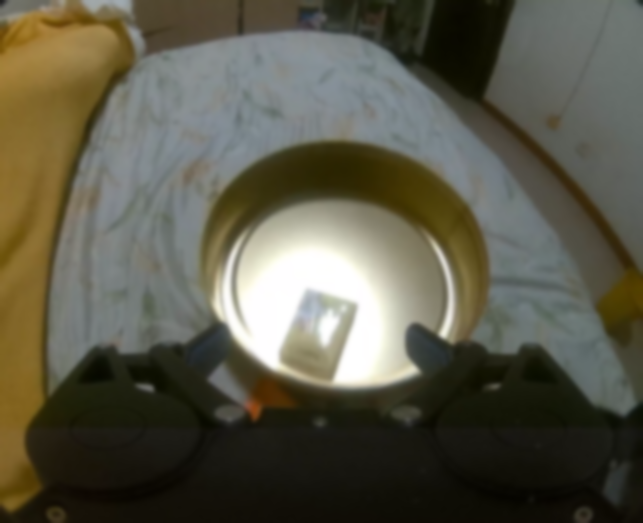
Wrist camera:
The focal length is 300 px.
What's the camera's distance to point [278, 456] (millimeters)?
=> approximately 47 millimetres
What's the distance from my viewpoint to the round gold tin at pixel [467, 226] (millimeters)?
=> approximately 310 millimetres
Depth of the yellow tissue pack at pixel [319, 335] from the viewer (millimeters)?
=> approximately 274 millimetres
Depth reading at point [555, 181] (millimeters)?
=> approximately 1568 millimetres
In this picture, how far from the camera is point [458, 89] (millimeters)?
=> approximately 2216 millimetres
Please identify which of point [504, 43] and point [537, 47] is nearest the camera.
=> point [537, 47]
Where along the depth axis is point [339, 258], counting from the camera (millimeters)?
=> approximately 355 millimetres
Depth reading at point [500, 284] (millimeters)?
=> approximately 345 millimetres
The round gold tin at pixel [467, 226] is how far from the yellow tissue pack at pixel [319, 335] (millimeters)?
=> approximately 203 millimetres
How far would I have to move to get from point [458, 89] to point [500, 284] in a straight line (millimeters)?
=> approximately 2622 millimetres
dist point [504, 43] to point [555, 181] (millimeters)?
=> approximately 1157 millimetres
